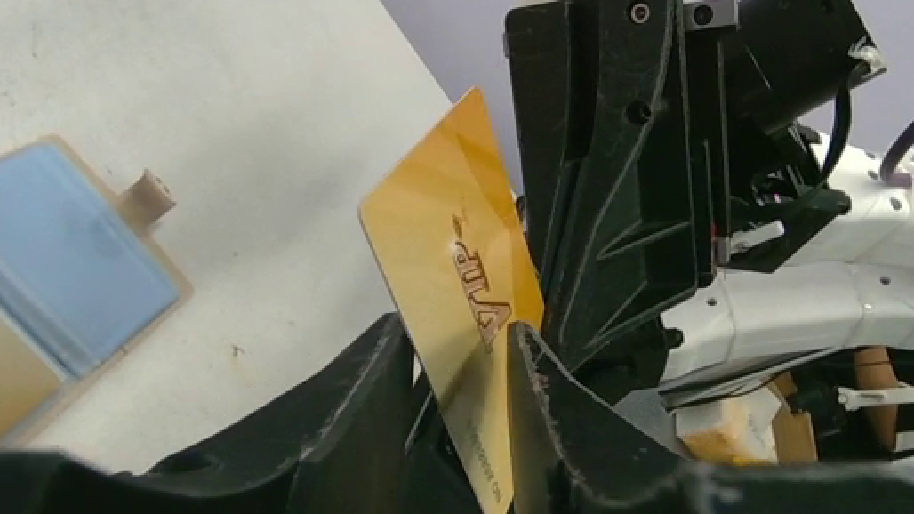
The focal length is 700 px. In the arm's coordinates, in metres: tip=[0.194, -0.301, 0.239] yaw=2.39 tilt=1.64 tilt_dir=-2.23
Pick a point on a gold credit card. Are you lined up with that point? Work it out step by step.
Gold credit card: at (441, 219)
Going straight down, the gripper lands at: (456, 333)
Gap right in the image: about -0.021 m
Gap up in the image: about 0.009 m
Image right, in the arm's axes = (cos(yaw), sin(yaw)) = (cos(2.39), sin(2.39)) = (-0.731, 0.683)
Image up, in the arm's axes = (-sin(yaw), cos(yaw)) = (-0.683, -0.731)
Move = gap right * image right + gap up * image up = -0.021 * (-0.731, 0.683) + 0.009 * (-0.683, -0.731) = (0.009, -0.021) m
Goal = tip + move = (0.194, -0.301) + (0.009, -0.021) = (0.203, -0.322) m
Distance to move = sqrt(0.009^2 + (-0.021)^2) = 0.023 m
Lined up (within 0.02 m)? 0.023 >= 0.02, so no
